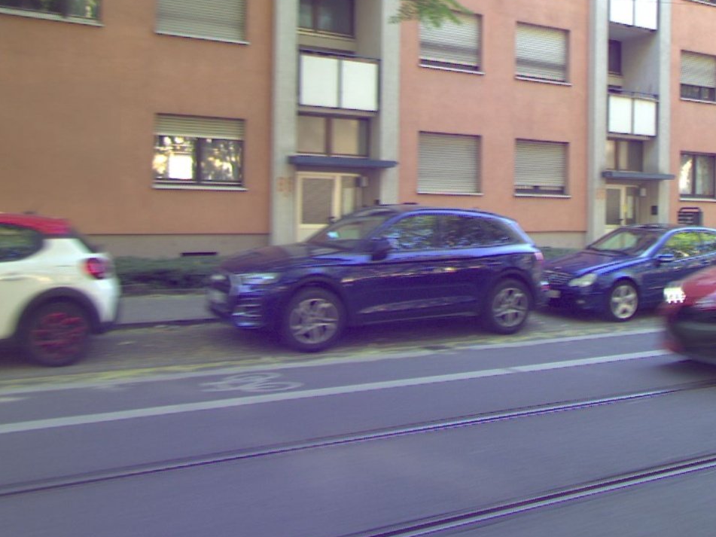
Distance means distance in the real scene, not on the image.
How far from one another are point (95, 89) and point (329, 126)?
491cm

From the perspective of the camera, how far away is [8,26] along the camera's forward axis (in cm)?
1350

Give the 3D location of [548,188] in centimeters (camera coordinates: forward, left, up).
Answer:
(1906, -502, 200)

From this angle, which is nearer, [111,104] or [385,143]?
[111,104]

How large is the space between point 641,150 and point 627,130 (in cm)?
89

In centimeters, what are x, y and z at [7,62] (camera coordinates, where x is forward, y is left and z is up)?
(1355, 617, 353)

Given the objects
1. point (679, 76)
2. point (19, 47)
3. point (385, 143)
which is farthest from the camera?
point (679, 76)

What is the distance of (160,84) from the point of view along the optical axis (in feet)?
48.1

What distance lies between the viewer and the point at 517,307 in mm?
10028

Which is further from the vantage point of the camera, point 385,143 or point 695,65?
point 695,65

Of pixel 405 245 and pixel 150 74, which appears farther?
pixel 150 74

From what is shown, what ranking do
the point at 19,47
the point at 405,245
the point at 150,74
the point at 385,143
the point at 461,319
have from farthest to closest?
the point at 385,143
the point at 150,74
the point at 19,47
the point at 461,319
the point at 405,245

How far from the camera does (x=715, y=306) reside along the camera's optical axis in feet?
23.7

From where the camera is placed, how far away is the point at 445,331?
968 centimetres

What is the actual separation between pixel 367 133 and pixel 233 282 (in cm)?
896

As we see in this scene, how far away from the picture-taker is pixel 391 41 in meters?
16.4

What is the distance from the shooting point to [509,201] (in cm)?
1839

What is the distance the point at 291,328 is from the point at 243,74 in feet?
27.0

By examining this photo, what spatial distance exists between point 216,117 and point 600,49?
1043 centimetres

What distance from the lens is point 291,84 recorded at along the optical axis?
51.0 ft

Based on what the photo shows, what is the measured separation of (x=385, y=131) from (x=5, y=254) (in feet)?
33.0

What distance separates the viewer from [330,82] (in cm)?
1588

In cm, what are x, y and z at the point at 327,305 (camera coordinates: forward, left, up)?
(873, 34, -40)
